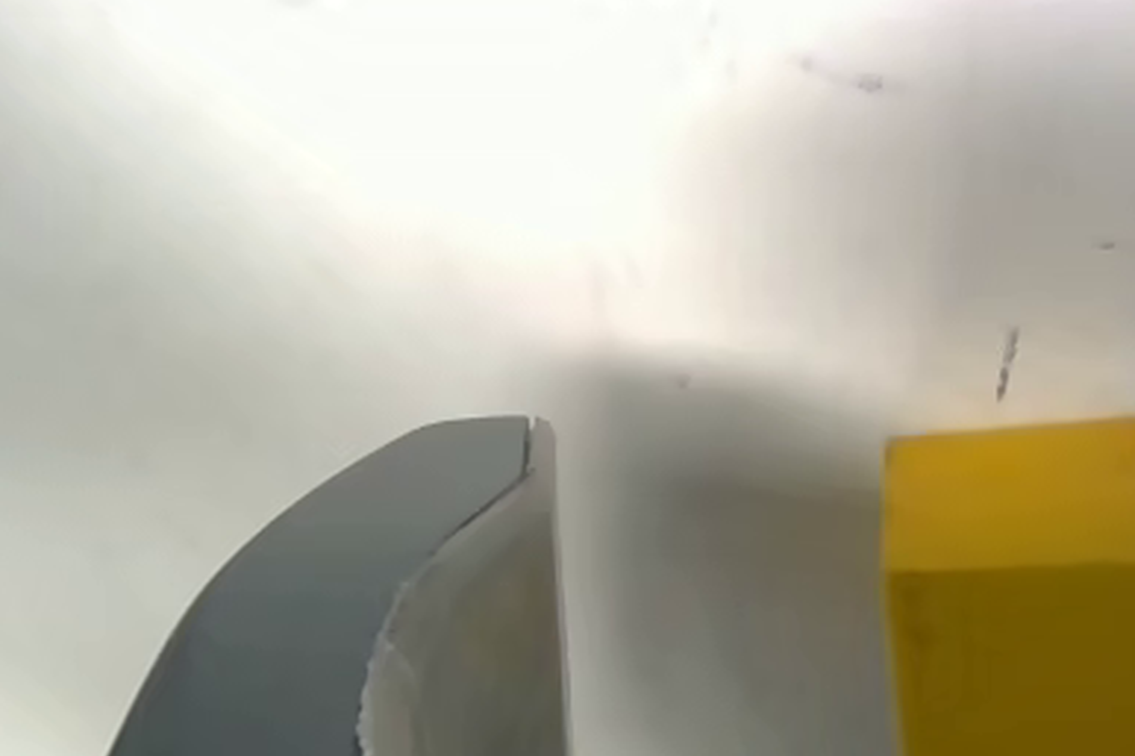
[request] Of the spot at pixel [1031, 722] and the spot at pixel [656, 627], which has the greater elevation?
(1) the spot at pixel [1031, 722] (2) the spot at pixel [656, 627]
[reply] (1) the spot at pixel [1031, 722]
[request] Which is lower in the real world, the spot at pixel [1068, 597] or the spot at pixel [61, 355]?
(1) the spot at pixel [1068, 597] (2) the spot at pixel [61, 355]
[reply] (2) the spot at pixel [61, 355]
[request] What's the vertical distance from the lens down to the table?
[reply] 7 inches
